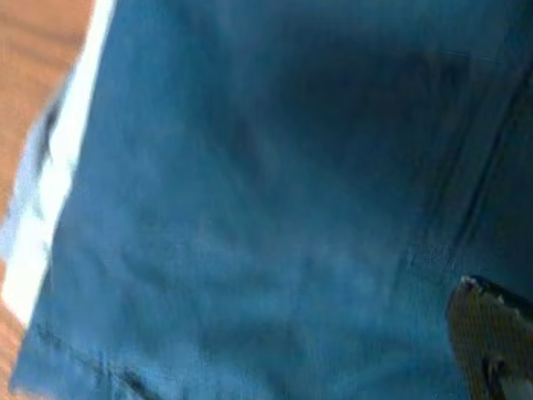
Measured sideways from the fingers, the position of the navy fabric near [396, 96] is 2.8 in right.
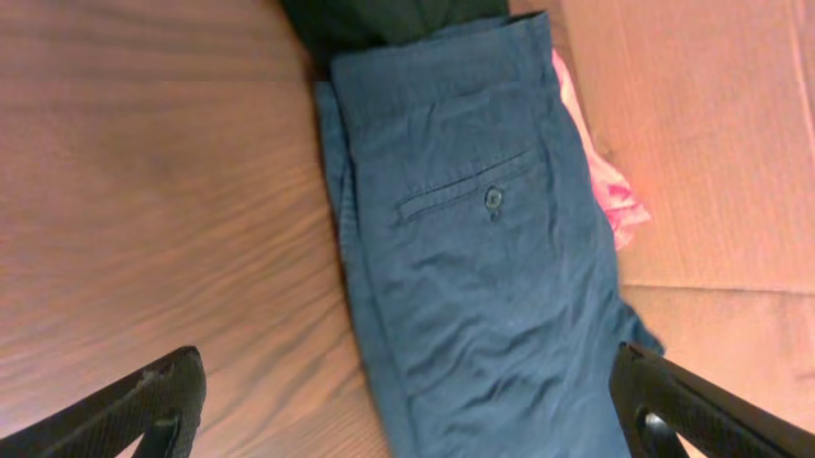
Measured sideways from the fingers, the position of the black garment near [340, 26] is 1.6 in left.
